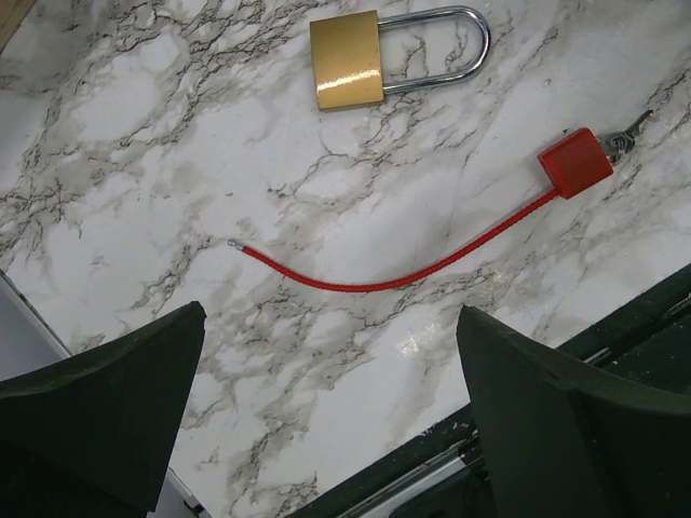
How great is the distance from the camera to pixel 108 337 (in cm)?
37.3

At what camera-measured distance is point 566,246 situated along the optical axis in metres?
0.285

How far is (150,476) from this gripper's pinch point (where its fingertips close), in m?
0.071

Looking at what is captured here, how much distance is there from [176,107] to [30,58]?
0.132 m

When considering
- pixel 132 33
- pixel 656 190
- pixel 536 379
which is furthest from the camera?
pixel 132 33

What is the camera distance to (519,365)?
0.096 metres

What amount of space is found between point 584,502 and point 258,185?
288 mm

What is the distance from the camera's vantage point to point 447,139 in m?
0.287

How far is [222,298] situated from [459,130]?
0.221m

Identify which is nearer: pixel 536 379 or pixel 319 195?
pixel 536 379

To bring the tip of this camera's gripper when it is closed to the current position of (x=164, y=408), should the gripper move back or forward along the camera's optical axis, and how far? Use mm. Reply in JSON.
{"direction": "back", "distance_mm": 31}

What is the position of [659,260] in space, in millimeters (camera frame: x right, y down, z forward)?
(205, -2, 276)

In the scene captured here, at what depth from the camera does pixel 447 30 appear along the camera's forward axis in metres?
0.274

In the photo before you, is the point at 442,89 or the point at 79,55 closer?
the point at 442,89

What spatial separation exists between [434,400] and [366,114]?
21.8cm

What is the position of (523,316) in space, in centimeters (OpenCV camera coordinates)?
(12.4, 3.7, 30.0)

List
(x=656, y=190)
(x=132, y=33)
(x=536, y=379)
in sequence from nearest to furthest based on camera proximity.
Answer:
(x=536, y=379) → (x=656, y=190) → (x=132, y=33)

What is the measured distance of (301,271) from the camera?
32.6cm

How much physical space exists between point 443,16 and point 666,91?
14.5 centimetres

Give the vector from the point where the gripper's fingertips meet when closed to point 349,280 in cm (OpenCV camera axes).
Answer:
(0.7, -0.7, 17.0)

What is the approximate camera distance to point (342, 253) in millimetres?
316

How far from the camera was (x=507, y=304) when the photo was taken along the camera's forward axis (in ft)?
0.985

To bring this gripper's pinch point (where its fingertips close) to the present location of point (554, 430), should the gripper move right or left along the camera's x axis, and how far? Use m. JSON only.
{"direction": "right", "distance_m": 0.046}

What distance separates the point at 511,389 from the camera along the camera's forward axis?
10.2cm

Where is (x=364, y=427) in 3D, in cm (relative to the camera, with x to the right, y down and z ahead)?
(1.3, 13.3, 34.1)

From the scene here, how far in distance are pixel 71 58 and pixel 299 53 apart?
0.187 m
